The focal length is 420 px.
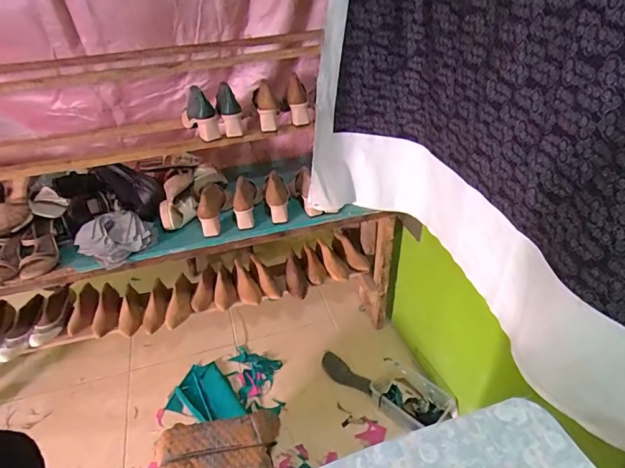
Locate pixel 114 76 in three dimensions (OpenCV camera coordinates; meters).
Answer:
(-0.583, -0.462, 1.233)

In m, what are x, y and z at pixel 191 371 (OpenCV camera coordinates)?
(-0.449, 0.509, 1.555)

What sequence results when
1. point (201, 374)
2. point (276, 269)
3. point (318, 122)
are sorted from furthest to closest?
1. point (276, 269)
2. point (201, 374)
3. point (318, 122)

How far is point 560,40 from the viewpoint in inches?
26.74

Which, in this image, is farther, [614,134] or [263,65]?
[263,65]

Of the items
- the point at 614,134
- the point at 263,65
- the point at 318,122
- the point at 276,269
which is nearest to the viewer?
the point at 614,134

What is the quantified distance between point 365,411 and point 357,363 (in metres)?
0.241

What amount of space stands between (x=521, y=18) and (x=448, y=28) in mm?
263

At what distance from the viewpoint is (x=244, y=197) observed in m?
1.298

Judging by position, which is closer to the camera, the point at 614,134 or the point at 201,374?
the point at 614,134

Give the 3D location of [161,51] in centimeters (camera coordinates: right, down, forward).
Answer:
(-45.2, -54.6, 125.7)

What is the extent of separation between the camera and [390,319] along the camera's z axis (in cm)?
166.2

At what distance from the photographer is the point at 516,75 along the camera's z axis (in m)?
0.802

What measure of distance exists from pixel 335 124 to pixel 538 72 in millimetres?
584

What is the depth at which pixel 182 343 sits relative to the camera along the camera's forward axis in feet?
5.538

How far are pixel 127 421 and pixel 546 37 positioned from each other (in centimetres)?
161.0

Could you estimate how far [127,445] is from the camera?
1.383 metres

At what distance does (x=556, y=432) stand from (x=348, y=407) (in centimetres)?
90.0

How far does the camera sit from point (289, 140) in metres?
1.574

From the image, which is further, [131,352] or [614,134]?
[131,352]

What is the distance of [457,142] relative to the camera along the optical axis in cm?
103.2

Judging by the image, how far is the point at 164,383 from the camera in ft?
5.096

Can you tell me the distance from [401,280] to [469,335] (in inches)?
11.68
